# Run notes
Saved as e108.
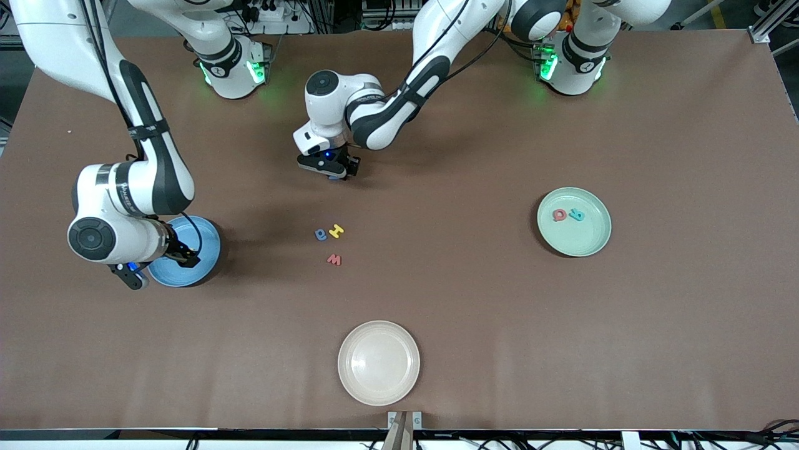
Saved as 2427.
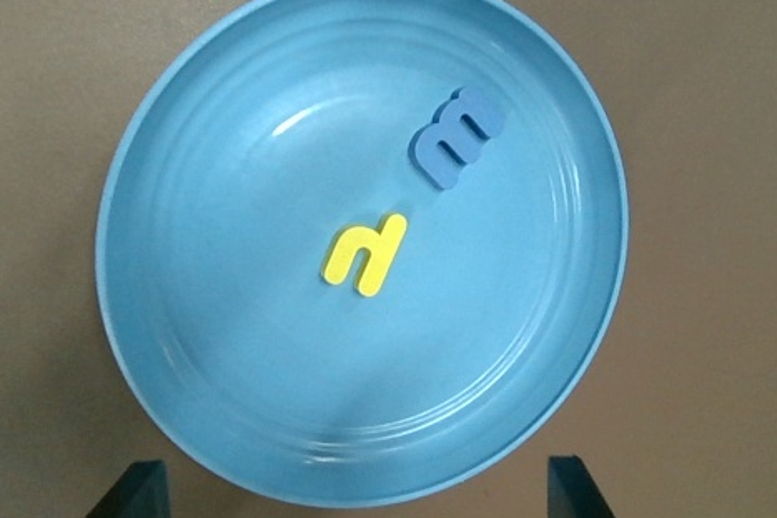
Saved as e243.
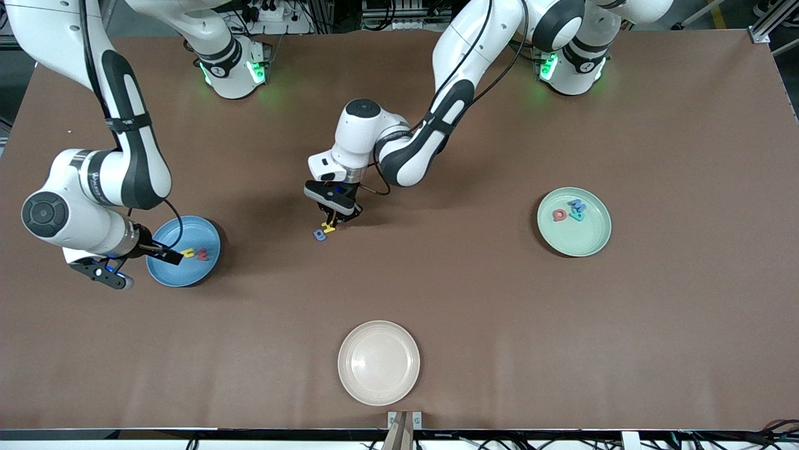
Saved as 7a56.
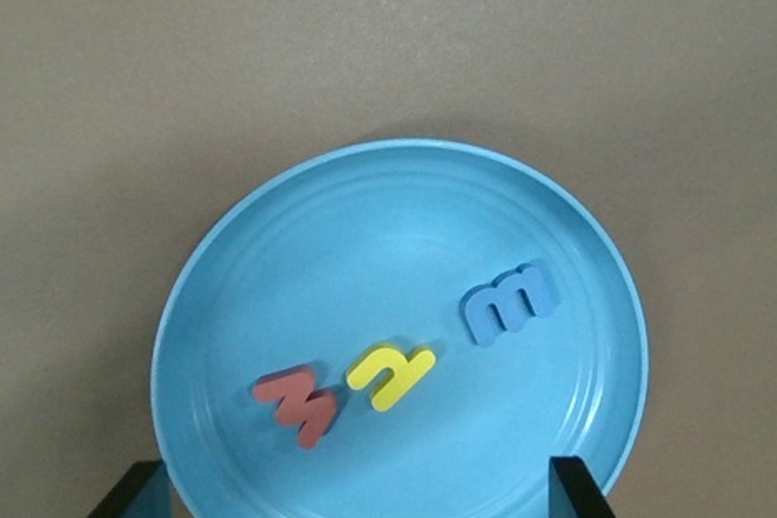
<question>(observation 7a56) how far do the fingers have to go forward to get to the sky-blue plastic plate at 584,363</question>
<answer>111 mm along the approach axis.</answer>
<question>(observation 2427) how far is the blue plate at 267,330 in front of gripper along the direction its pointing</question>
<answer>82 mm forward.</answer>
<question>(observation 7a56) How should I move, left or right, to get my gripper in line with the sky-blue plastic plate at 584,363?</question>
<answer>Hmm, right.</answer>
